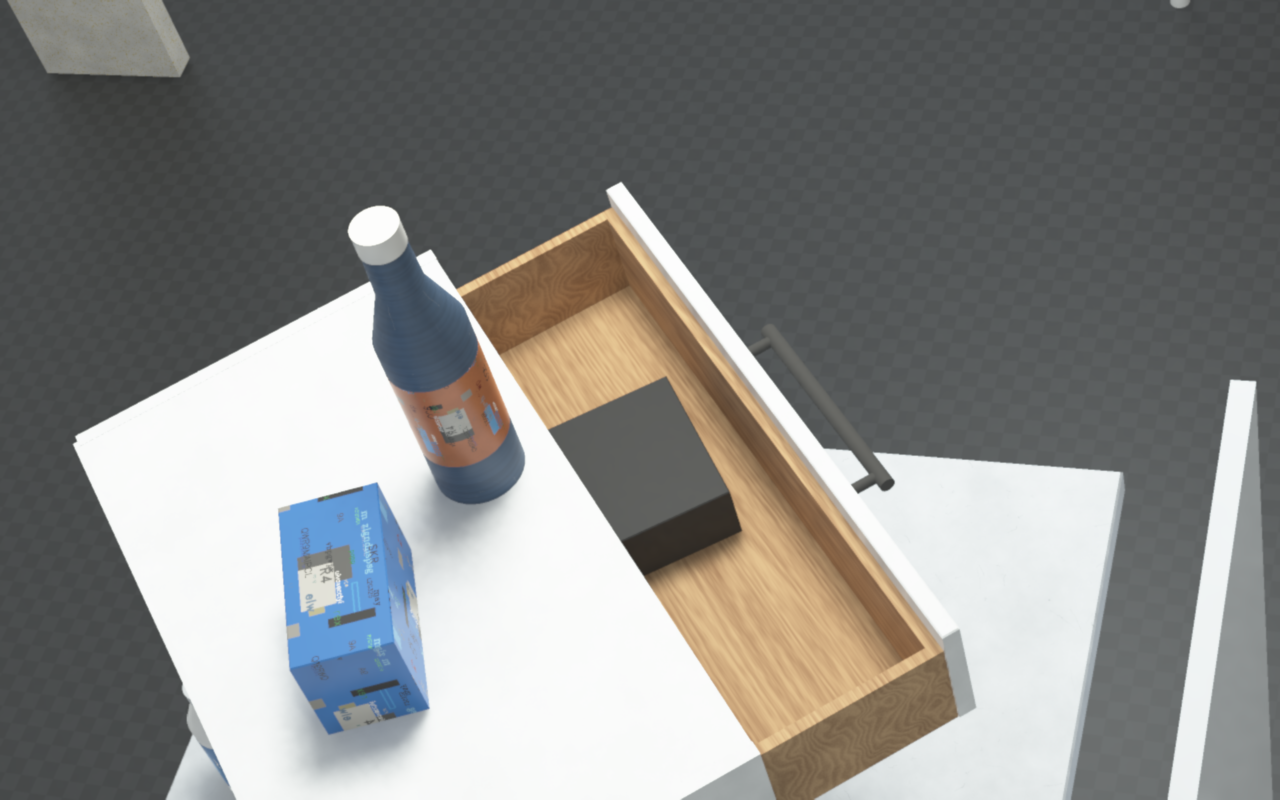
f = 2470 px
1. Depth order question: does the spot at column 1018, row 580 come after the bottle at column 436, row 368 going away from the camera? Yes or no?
yes
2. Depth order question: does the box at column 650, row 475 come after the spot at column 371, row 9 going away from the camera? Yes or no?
no
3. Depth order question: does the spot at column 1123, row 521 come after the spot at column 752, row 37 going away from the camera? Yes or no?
no
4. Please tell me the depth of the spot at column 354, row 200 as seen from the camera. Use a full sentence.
The photo places the spot at column 354, row 200 at a depth of 3.75 meters.
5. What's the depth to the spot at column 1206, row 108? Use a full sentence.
The spot at column 1206, row 108 appears at a camera distance of 3.49 meters.
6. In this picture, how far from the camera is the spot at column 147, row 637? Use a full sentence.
Looking through the camera, the spot at column 147, row 637 is about 3.31 meters away.
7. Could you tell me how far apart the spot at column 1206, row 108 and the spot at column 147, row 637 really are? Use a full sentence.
The distance from the spot at column 1206, row 108 to the spot at column 147, row 637 is 1.64 meters.
